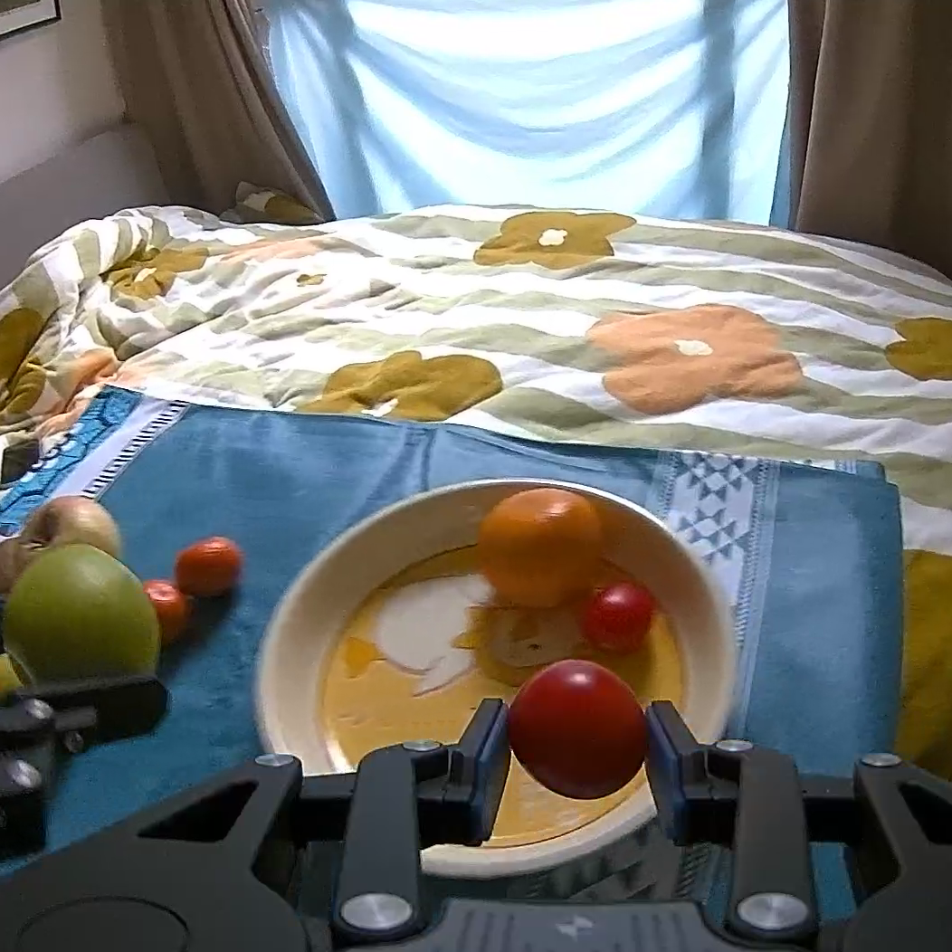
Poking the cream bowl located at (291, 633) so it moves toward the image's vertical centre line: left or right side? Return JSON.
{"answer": "left"}
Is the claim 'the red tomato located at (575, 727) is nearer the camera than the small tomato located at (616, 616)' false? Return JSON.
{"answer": "no"}
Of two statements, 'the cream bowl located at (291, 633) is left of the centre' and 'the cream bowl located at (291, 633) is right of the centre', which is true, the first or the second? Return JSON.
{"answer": "the first"}
